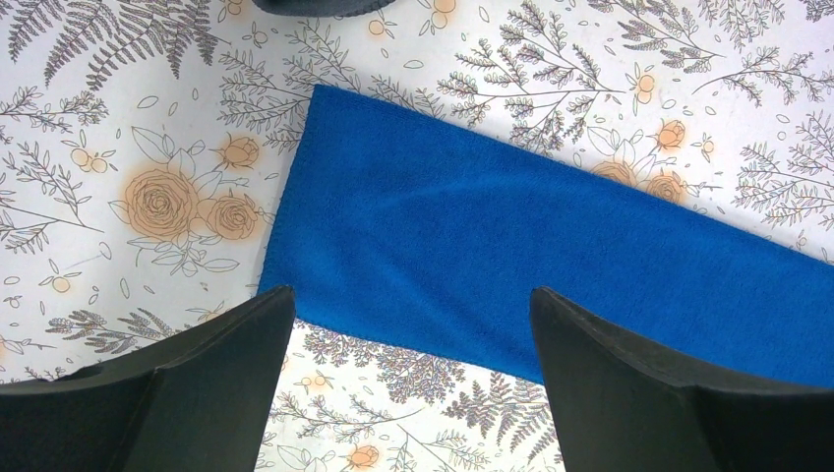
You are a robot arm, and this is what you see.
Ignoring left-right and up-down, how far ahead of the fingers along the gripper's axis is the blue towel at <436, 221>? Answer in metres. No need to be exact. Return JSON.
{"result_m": 0.10}

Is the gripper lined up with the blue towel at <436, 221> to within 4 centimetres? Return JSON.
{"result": false}

